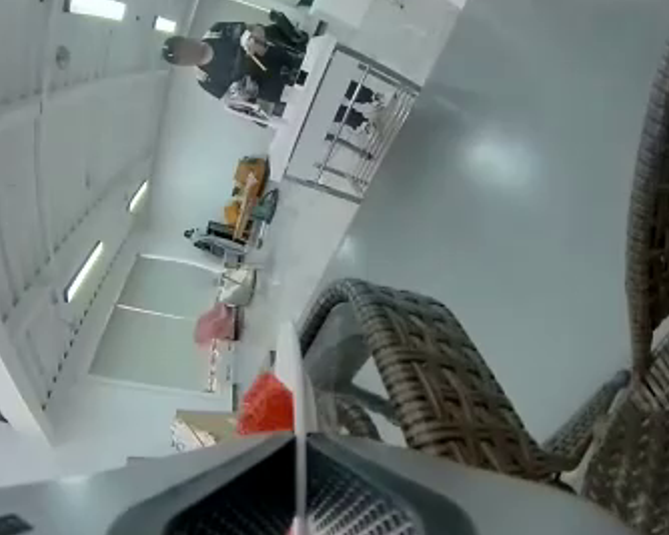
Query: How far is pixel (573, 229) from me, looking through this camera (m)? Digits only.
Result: 0.56
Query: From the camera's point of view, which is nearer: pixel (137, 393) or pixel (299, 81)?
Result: pixel (299, 81)
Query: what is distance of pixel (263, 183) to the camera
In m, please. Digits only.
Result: 5.55
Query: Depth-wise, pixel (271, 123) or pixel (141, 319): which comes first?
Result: pixel (271, 123)
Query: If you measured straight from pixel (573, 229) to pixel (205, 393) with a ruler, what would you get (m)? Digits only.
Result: 4.57
